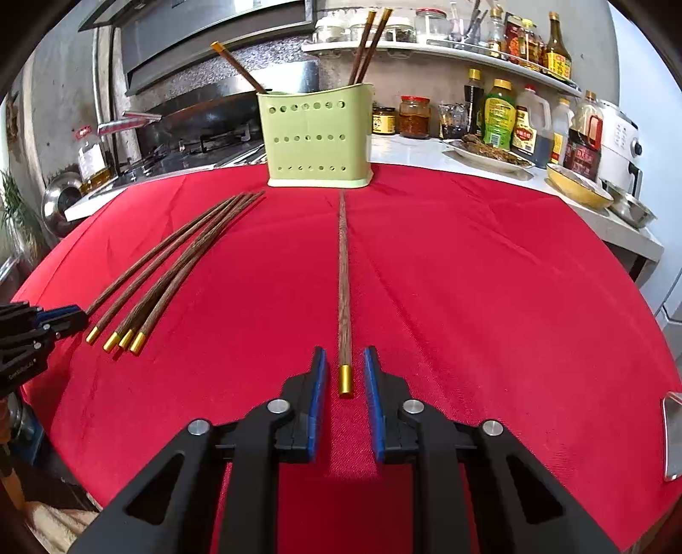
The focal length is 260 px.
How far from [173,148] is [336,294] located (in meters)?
1.041

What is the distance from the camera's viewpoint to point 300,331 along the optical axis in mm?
150

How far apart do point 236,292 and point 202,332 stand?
40 millimetres

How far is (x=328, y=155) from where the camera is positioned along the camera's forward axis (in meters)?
0.291

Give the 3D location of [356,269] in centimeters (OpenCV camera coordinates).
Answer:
(0.9, -1.6, 19.1)

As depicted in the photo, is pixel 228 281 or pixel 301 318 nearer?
pixel 301 318

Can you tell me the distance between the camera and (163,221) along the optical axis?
282 millimetres

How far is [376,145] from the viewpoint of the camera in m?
0.547

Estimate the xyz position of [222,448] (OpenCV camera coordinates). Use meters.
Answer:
(-0.036, 0.046, 0.061)

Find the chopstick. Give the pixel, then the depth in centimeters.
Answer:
(343, 277), 18.2 centimeters

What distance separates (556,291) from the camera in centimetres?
16.6

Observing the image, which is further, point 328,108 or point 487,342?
point 328,108

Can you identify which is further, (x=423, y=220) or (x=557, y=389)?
(x=423, y=220)

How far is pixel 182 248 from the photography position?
0.226 meters

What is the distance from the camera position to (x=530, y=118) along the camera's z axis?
48.4 centimetres

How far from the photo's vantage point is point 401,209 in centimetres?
26.3

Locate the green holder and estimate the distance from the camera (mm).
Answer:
[317, 141], 280 mm

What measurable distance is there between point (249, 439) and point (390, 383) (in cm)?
5.4

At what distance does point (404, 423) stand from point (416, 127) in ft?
2.515
